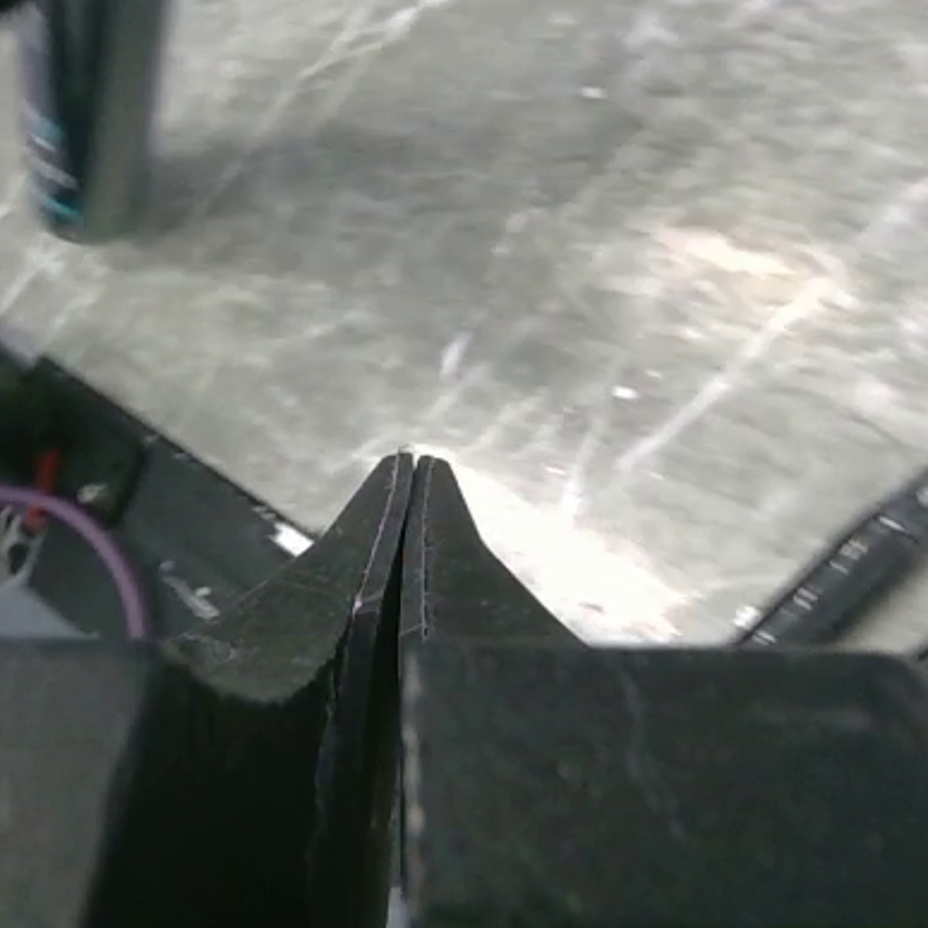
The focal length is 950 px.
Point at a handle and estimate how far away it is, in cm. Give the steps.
Location: (886, 547)
Opposite edges: (857, 525), (904, 576)
Span in pixels = √((904 − 857)² + (576 − 525)²) = 69 px
True span ≈ 2.4 cm
Depth = focal length × true span / span in pixels = 950 × 2.4 / 69 = 33.0 cm
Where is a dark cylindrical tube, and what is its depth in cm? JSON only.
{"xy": [97, 20], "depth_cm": 36.0}
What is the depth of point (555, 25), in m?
0.457
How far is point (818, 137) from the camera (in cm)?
39.1
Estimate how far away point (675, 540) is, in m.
0.397
